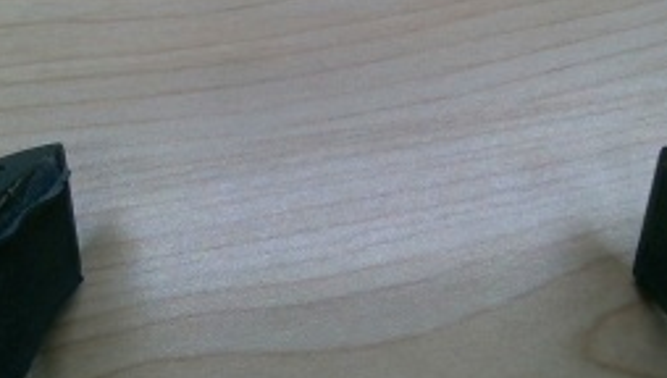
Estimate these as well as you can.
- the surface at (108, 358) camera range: 9.3 centimeters
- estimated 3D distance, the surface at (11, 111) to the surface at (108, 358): 5.3 centimeters
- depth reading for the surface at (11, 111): 10.8 centimeters
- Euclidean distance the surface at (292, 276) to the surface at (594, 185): 5.8 centimeters
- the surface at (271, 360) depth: 9.4 centimeters
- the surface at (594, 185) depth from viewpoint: 10.9 centimeters
